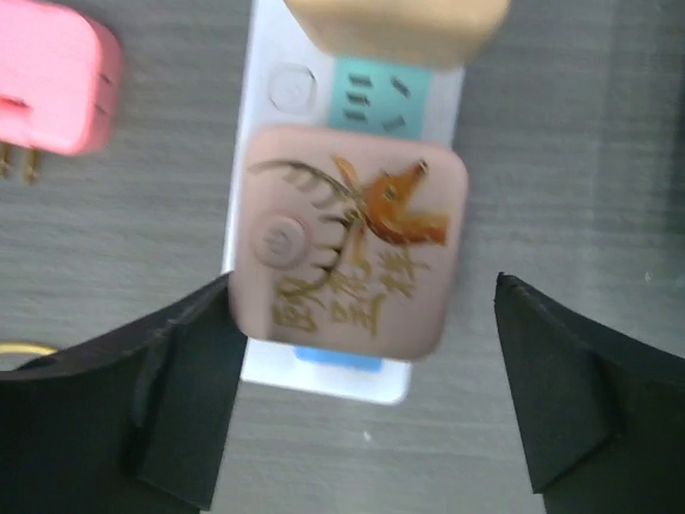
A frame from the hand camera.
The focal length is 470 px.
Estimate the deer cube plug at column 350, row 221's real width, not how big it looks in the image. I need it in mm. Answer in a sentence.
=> The physical width of the deer cube plug at column 350, row 221 comes out to 54 mm.
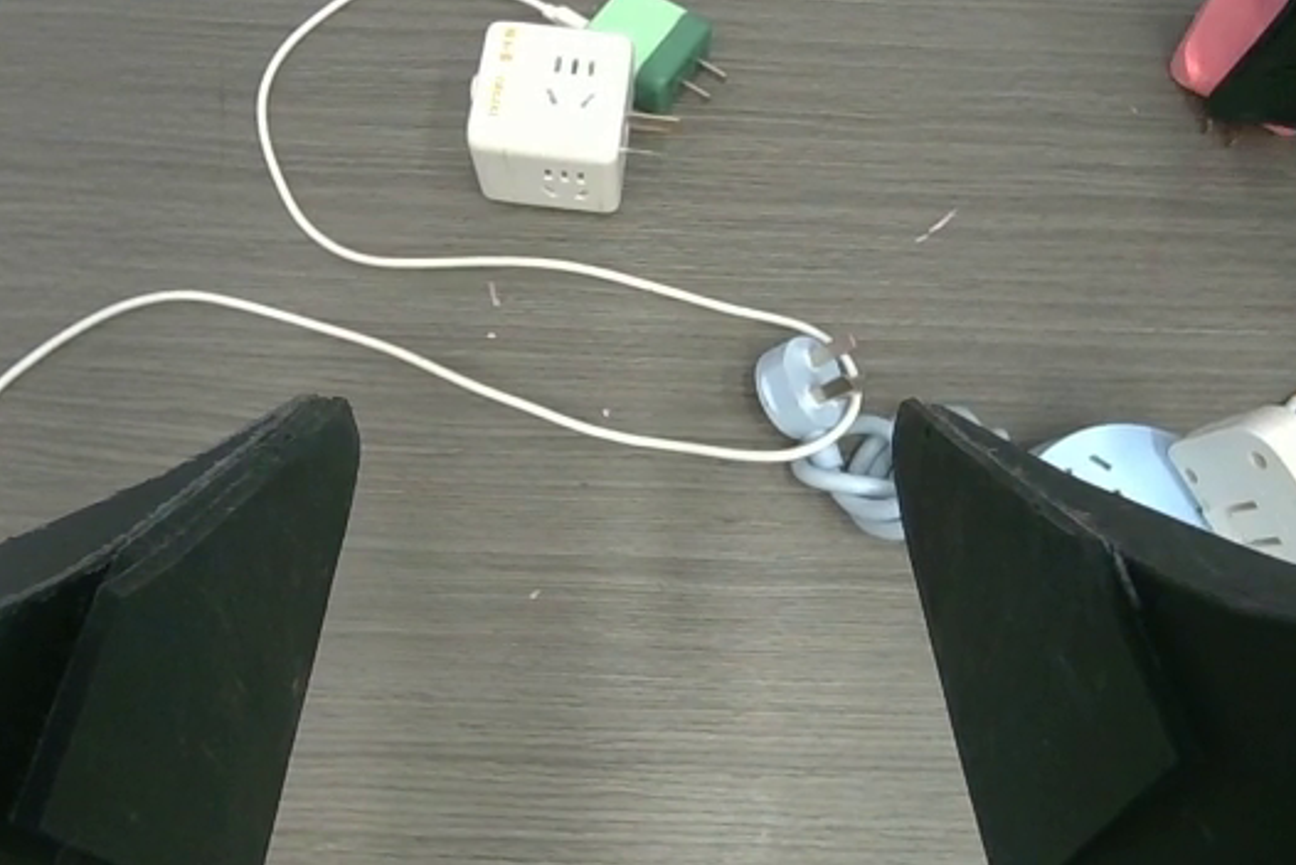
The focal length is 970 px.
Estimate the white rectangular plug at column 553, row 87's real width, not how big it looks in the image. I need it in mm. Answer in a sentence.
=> The physical width of the white rectangular plug at column 553, row 87 comes out to 57 mm.
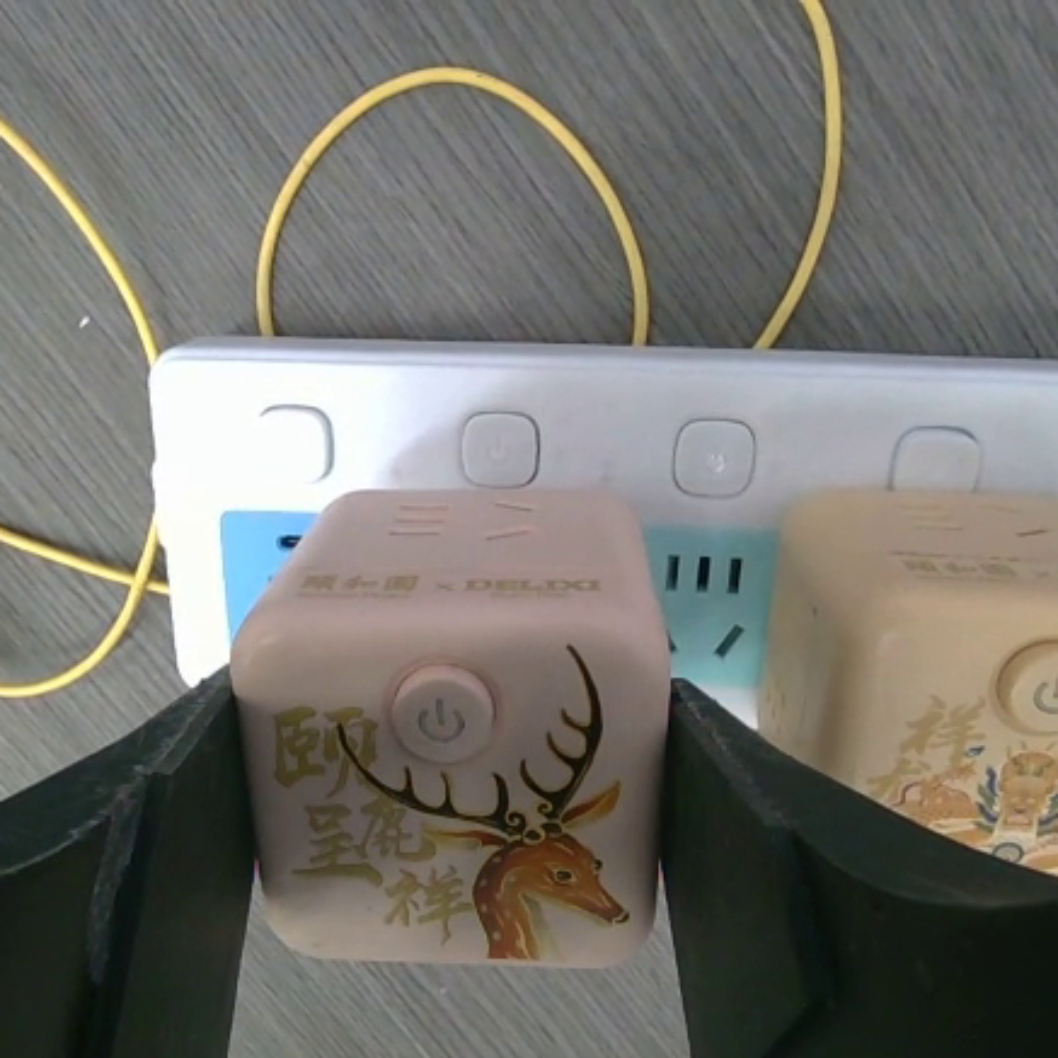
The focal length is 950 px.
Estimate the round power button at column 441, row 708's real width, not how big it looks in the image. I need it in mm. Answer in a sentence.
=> The physical width of the round power button at column 441, row 708 comes out to 13 mm.
